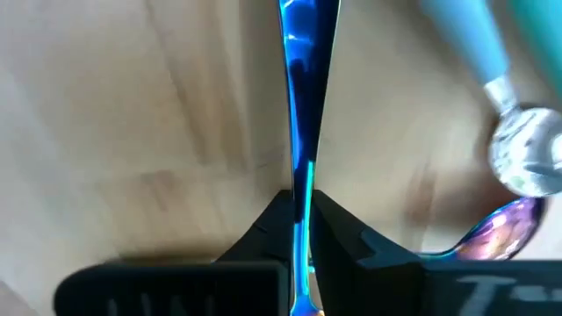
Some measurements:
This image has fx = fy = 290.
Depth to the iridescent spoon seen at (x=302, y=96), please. approx. 89 millimetres
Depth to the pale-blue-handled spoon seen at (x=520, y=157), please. approx. 113 millimetres
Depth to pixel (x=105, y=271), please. approx. 34 millimetres
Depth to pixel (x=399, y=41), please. approx. 91 millimetres
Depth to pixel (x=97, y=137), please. approx. 88 millimetres
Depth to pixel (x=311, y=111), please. approx. 91 millimetres
